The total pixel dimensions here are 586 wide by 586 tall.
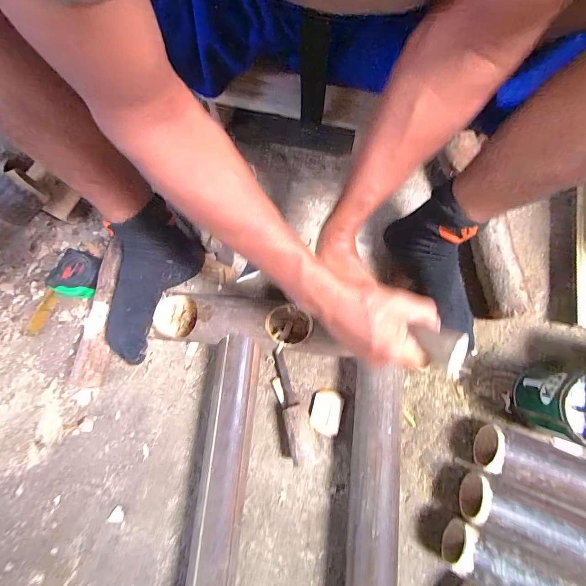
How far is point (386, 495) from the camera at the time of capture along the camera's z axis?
41.4cm

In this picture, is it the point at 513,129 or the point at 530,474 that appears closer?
the point at 513,129

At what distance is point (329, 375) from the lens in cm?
51.2

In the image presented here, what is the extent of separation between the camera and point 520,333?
0.51 m

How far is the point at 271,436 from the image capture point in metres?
0.50

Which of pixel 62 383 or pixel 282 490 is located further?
pixel 62 383

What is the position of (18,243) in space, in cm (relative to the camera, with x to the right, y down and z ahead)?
(-49.0, -8.8, 58.1)

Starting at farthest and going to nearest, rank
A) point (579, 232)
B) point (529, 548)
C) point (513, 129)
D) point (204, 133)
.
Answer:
point (579, 232) > point (529, 548) > point (513, 129) > point (204, 133)

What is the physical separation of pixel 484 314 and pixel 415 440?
21.8 centimetres

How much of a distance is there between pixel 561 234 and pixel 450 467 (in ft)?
1.33

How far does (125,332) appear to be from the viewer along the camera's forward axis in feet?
1.45

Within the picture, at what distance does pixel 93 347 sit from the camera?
19.09 inches

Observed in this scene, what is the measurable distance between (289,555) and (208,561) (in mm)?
120

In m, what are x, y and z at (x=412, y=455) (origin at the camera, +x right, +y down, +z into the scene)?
(0.178, 0.242, 0.484)

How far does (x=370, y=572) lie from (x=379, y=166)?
47.2 cm

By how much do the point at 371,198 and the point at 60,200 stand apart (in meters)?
0.52

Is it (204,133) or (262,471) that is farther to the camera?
(262,471)

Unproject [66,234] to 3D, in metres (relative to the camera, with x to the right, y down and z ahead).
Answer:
(-0.405, -0.104, 0.582)

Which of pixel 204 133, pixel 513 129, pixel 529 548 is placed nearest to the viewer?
pixel 204 133

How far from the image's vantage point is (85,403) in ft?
1.70

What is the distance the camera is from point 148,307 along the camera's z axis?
0.45m

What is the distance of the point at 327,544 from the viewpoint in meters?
0.46

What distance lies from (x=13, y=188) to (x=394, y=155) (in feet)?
1.84
